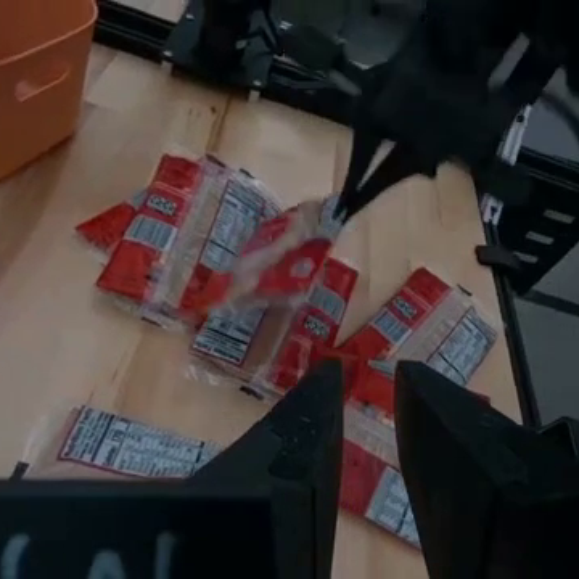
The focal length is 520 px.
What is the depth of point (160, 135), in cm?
55.0
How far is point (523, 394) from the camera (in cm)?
48.9
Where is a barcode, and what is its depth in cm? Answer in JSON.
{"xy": [150, 232], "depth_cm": 42.8}
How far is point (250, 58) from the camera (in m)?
0.649
